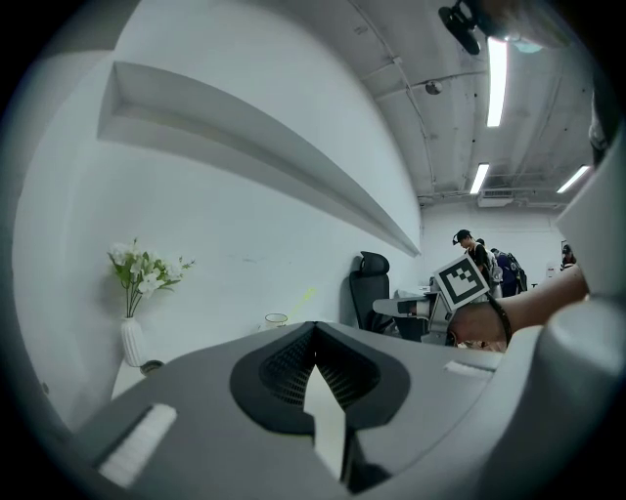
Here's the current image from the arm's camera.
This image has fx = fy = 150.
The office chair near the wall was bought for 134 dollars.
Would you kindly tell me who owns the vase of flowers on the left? I'm sorry, but I can't tell from the photo who owns the vase.
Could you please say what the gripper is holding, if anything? The gripper doesn't appear to be holding anything.
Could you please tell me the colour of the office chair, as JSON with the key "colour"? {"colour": "black"}
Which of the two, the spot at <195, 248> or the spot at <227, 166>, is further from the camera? the spot at <227, 166>
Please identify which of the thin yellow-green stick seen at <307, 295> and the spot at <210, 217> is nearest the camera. the spot at <210, 217>
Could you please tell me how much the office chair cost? 134 dollars.
